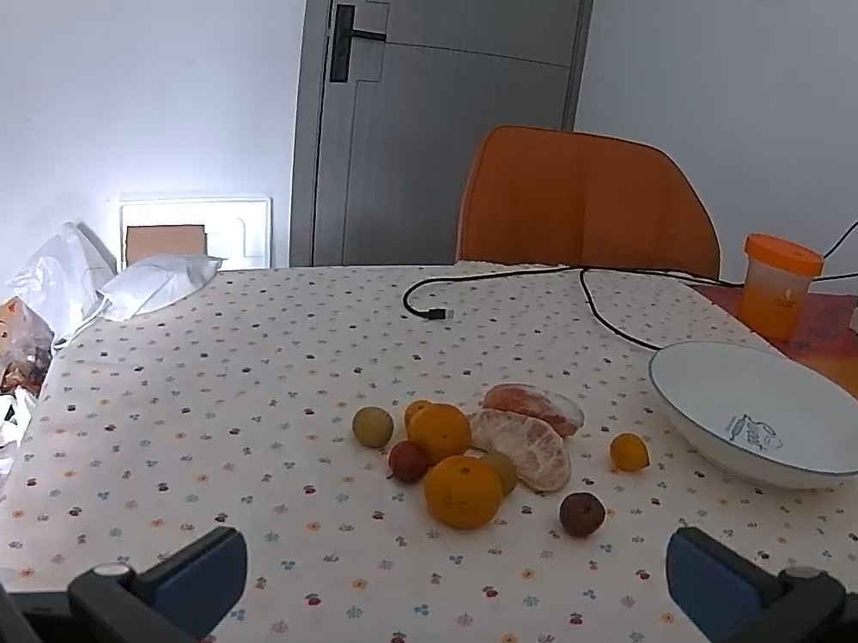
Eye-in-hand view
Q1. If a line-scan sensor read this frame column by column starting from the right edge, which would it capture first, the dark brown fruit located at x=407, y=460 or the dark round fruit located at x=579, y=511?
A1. The dark round fruit

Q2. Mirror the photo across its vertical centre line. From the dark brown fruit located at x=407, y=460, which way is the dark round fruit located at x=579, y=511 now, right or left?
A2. Left

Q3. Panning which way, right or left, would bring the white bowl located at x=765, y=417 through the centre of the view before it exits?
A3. Right

